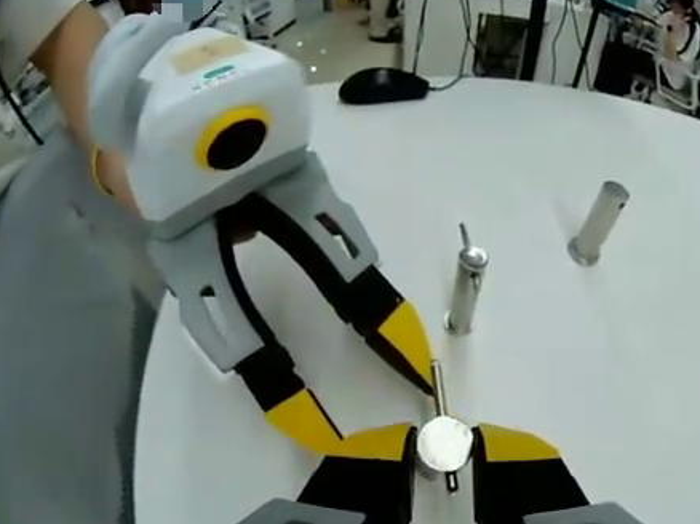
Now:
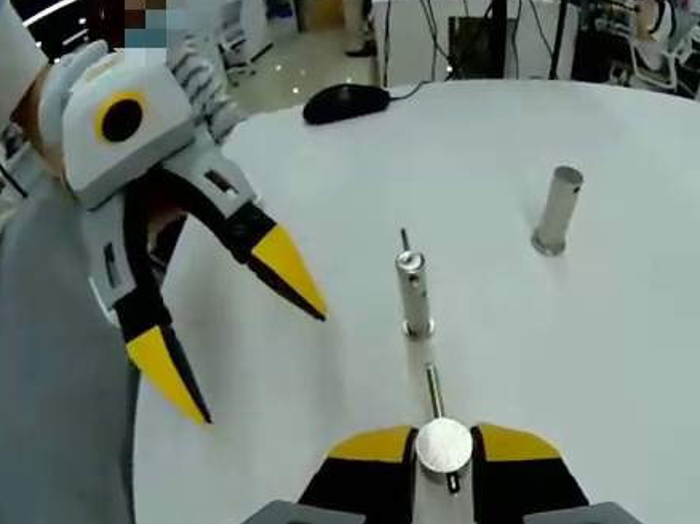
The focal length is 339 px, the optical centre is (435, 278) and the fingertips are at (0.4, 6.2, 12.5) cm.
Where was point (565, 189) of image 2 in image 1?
[611, 203]
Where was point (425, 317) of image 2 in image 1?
[469, 312]
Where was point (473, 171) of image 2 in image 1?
[513, 172]
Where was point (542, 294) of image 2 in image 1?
[573, 301]
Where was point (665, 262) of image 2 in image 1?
[687, 284]
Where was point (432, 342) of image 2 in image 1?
[470, 338]
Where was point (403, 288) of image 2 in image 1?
[459, 284]
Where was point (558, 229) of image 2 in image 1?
[596, 240]
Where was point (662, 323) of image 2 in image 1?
[681, 341]
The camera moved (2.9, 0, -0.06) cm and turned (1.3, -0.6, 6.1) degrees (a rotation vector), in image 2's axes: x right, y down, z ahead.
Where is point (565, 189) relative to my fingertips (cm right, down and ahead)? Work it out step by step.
Same point in image 1: (611, 203)
Lens distortion: too large to triangulate
Estimated depth ≈ 19.3 cm
Right of the camera ≈ 8.0 cm
Down from the camera ≈ -5.5 cm
Offset = (right, down, depth) - fingertips = (8.0, -5.5, 19.3) - (0.4, 6.2, 12.5) = (7.6, -11.7, 6.8) cm
If I closed now, would that point be between the fingertips? no
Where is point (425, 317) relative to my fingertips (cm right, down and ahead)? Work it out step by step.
Same point in image 1: (469, 312)
Lens distortion: small
Without the rotation = (469, 312) rotated by (-1.3, 0.6, -6.1) degrees = (477, 316)
Parallax in x = 477 - 425 = 52 px
Pixels from centre = 477 - 435 = 42 px
Depth = (focal length · move right - pixels from centre · move ahead) / parallax = (339 · 2.9 - 42 · (-0.06)) / 52 = (983.1 - (-2.52)) / 52 = 985.62 / 52 = 19.0 cm
Right of the camera = (x - centre x) · depth / focal length = (425 - 435) · 19.0 / 339 = -0.6 cm
Down from the camera = (y - centre y) · depth / focal length = (317 - 278) · 19.0 / 339 = 2.2 cm
Offset = (right, down, depth) - fingertips = (-0.6, 2.2, 19.0) - (0.4, 6.2, 12.5) = (-1.0, -4.0, 6.5) cm
If I closed now, would that point be between the fingertips? no
